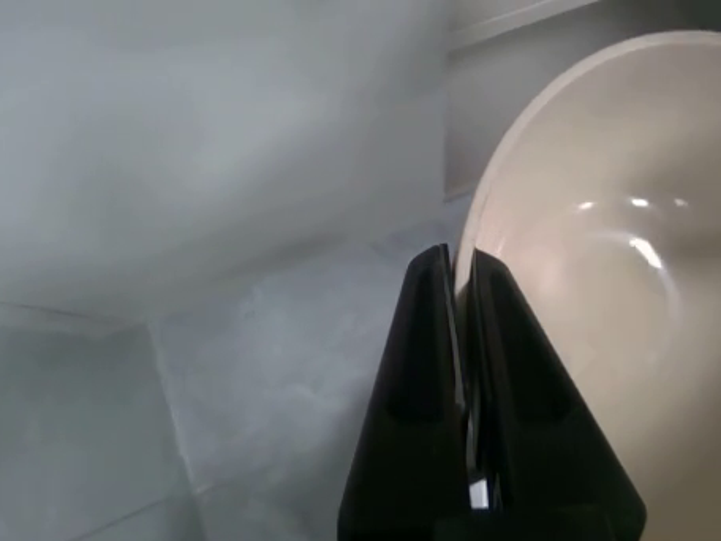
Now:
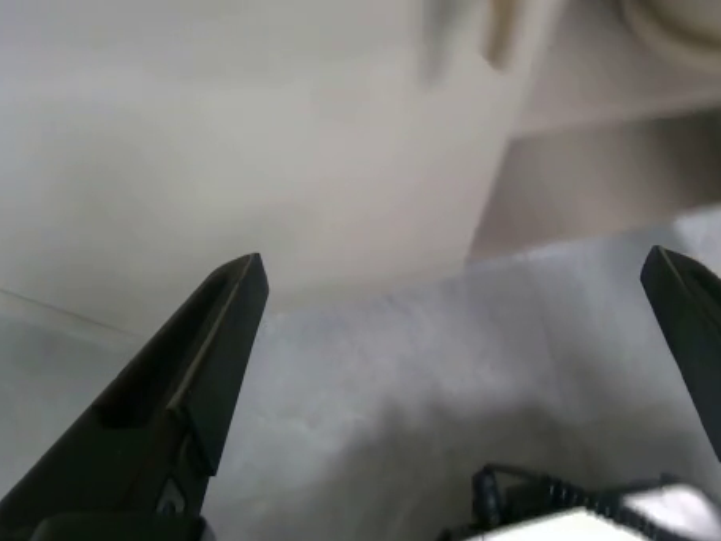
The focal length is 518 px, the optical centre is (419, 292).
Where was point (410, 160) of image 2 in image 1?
[337, 87]
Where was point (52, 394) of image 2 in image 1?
[34, 392]
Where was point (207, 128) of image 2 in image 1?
[82, 78]
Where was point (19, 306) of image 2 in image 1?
out of view
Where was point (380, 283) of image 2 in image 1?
[358, 234]
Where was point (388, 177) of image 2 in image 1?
[320, 112]
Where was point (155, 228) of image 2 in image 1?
[81, 204]
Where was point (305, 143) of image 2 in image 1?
[207, 81]
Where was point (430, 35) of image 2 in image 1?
out of view
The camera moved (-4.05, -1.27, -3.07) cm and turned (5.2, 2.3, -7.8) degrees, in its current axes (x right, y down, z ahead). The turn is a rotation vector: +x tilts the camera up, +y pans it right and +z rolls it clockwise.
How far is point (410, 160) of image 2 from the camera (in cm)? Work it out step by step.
Same point in image 1: (337, 87)
Lens distortion: small
With the camera's turn undone = (337, 87) rotated by (-5.2, -2.3, 7.8) degrees = (343, 128)
Disparity in x = 343 - 410 = -67 px
Pixels from centre = 343 - 419 = -76 px
Depth = (focal length × move right - pixels from centre × move ahead) / disparity = (518 × (-4.05) - (-76) × (-3.07)) / (-67) = (-2097.9 - 233.32) / (-67) = -2331.22 / (-67) = 34.8 cm
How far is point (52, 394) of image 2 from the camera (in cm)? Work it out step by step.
Same point in image 1: (34, 392)
Lens distortion: small
With the camera's turn undone = (34, 392) rotated by (-5.2, -2.3, 7.8) degrees = (-20, 388)
Disparity in x = -20 - 52 = -72 px
Pixels from centre = -20 - 419 = -439 px
Depth = (focal length × move right - pixels from centre × move ahead) / disparity = (518 × (-4.05) - (-439) × (-3.07)) / (-72) = (-2097.9 - 1347.73) / (-72) = -3445.63 / (-72) = 47.9 cm
